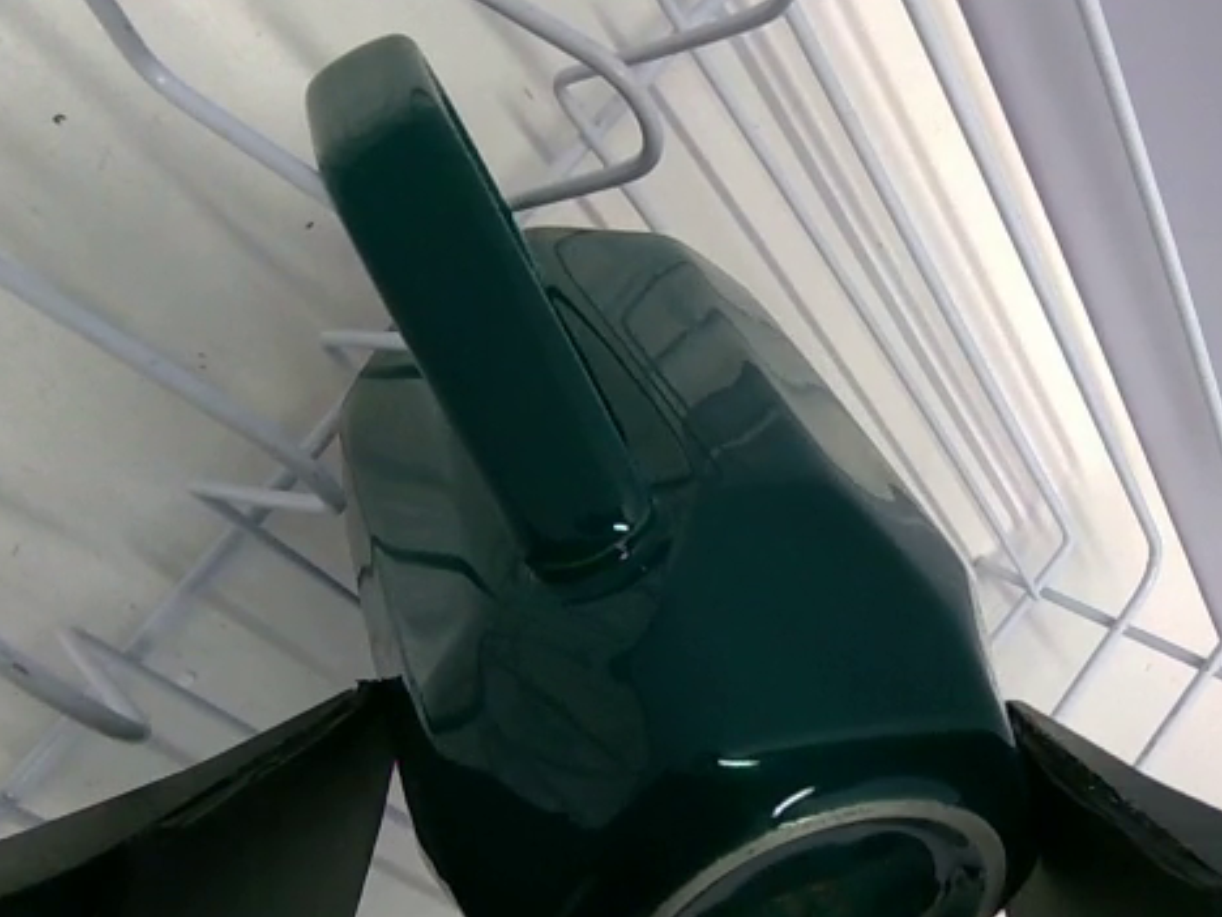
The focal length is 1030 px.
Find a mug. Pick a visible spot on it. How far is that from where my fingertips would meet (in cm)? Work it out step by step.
Where the fingertips would meet: at (683, 716), depth ~ 14.9 cm
Mug: at (651, 612), depth ~ 9.8 cm
Forward = object depth - fingertip depth = 9.8 - 14.9 = -5.1 cm
Right of the fingertips ~ -0.1 cm
Down from the fingertips ~ -1.6 cm
Distance = sqrt(forward**2 + right**2 + down**2) = sqrt((-5.1)**2 + (-0.1)**2 + (-1.6)**2) = 5.3 cm
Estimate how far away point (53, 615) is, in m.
0.177
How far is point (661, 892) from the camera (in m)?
0.091
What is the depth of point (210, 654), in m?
0.195
